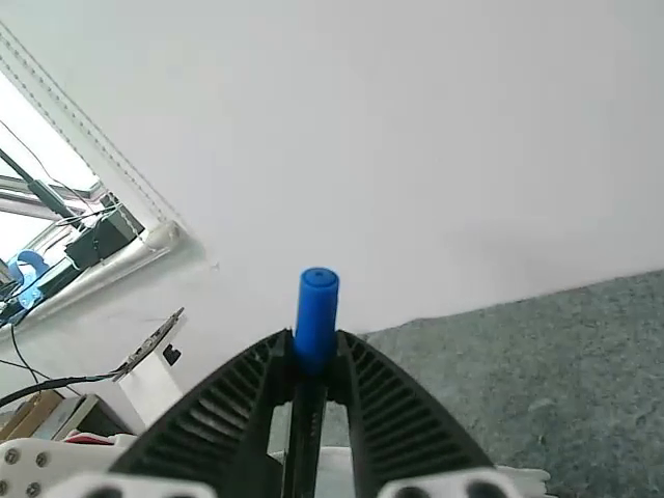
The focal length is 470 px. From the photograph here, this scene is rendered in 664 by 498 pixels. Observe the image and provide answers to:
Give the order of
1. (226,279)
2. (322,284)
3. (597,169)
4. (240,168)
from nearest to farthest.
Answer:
(322,284)
(597,169)
(240,168)
(226,279)

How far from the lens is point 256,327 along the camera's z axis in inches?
27.88

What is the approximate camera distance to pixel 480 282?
514 mm

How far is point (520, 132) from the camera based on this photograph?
1.318ft

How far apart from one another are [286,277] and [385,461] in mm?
537

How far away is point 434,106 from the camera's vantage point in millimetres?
407

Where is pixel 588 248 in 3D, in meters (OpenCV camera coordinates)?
(0.238, -0.001, 0.453)

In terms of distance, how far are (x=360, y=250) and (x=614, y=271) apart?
258 millimetres

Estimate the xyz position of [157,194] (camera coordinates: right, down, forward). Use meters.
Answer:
(-0.235, -0.070, 0.597)

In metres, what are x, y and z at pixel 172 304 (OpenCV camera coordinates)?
(-0.271, 0.087, 0.749)

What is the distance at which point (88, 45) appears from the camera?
493mm

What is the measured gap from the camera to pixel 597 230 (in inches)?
17.35

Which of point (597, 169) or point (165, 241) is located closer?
point (597, 169)

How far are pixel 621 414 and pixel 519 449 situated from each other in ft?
0.270

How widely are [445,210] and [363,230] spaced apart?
0.097m

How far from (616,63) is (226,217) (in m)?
0.430

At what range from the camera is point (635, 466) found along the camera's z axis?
0.323m

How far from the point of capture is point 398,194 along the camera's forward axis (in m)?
0.475

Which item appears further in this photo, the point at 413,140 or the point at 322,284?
the point at 413,140

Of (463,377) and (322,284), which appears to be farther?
(463,377)

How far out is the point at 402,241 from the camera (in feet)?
1.680

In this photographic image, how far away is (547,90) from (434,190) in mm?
131

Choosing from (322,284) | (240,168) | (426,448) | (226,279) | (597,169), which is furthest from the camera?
(226,279)
